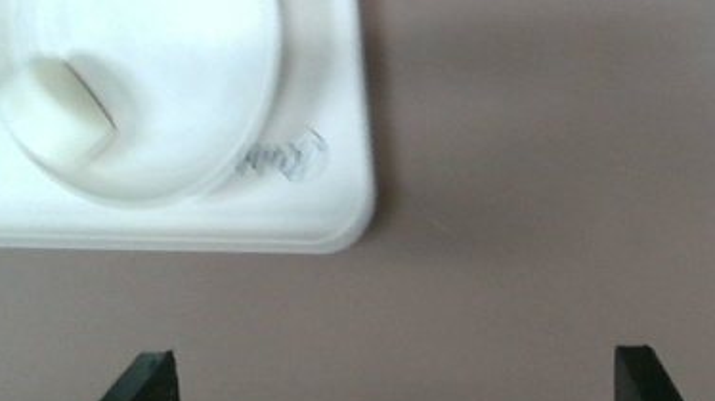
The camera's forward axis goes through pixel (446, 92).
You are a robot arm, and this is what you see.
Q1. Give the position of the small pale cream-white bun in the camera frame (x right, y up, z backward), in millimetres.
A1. (-220, -15, -415)

